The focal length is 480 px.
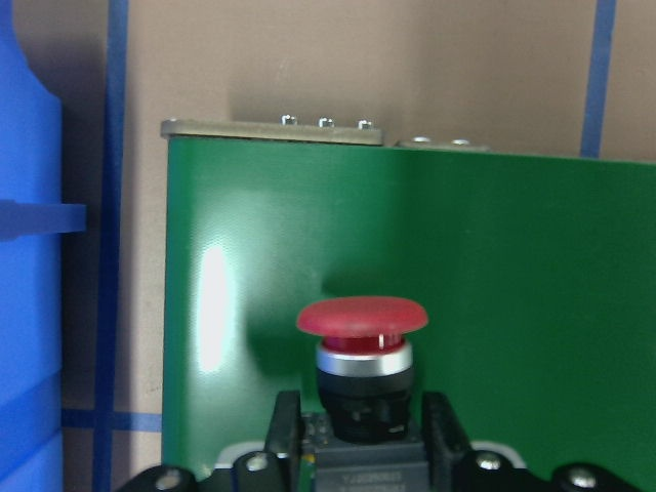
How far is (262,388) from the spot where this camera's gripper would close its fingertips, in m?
0.043

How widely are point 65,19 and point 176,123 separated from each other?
0.120 metres

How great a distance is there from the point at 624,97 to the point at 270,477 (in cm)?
24.5

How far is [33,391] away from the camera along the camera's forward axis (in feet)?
0.718

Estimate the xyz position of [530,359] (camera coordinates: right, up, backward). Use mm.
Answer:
(76, -42, -180)

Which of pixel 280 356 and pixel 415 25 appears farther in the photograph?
pixel 415 25

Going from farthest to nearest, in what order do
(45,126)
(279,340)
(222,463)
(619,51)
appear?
(619,51) > (45,126) > (279,340) > (222,463)

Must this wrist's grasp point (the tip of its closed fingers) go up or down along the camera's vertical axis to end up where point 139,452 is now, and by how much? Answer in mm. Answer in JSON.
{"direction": "down", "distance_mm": 51}

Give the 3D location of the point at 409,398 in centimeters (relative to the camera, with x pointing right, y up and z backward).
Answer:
(2.3, -4.5, -14.1)

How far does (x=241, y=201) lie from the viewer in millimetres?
173

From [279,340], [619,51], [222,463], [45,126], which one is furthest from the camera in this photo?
[619,51]

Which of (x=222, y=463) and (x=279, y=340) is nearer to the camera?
(x=222, y=463)

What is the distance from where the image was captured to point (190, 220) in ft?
0.570

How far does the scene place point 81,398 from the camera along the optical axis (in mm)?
249

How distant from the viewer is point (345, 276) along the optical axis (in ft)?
0.581

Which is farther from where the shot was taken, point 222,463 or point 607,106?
point 607,106

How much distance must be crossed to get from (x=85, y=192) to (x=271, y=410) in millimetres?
148

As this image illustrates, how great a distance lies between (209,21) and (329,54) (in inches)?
2.41

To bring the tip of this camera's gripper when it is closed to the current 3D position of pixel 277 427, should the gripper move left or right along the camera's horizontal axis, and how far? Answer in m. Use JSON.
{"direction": "left", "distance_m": 0.027}

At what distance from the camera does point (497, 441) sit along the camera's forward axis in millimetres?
182

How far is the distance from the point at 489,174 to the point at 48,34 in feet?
0.724

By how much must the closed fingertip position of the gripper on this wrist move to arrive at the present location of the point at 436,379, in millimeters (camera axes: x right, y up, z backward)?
(27, 8, -20)

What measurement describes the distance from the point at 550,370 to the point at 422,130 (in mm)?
127

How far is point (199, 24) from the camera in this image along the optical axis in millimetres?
234

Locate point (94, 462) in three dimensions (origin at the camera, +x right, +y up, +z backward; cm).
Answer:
(-12.6, -11.4, -25.2)

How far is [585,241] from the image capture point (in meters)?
0.177

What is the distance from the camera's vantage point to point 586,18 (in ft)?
0.773
